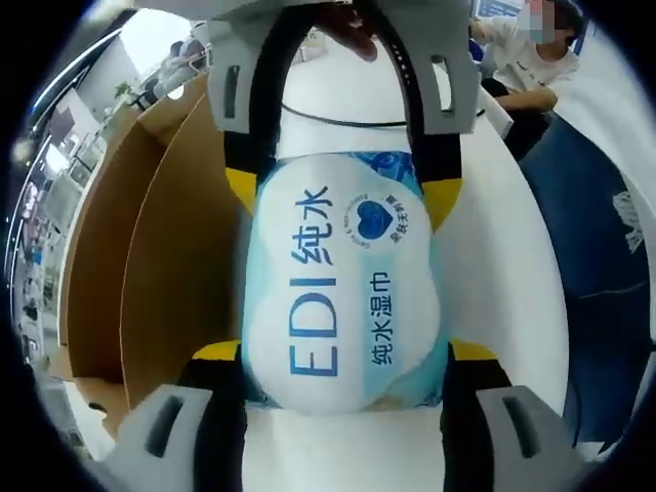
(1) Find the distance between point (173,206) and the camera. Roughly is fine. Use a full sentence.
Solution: From where the picture was taken, point (173,206) is about 9 cm away.
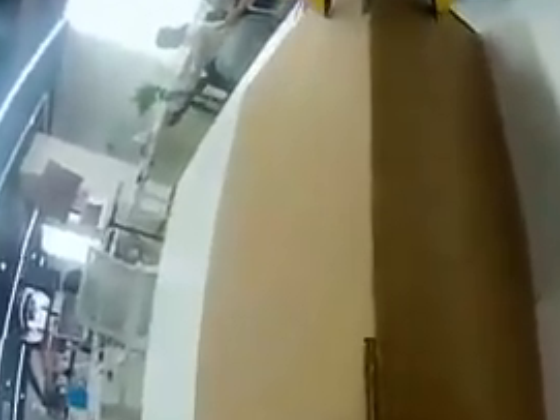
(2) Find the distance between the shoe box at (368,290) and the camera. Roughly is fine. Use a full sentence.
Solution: From where the picture was taken, the shoe box at (368,290) is about 11 cm away.
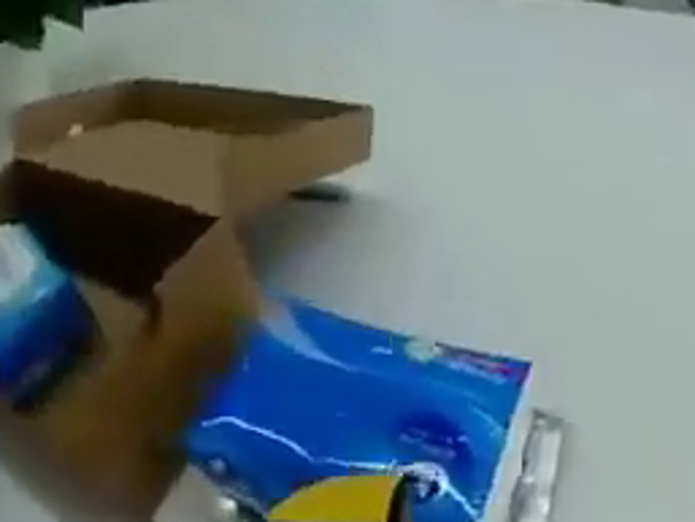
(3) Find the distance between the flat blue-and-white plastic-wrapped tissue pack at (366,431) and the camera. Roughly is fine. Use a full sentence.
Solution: From where the picture was taken, the flat blue-and-white plastic-wrapped tissue pack at (366,431) is about 22 cm away.
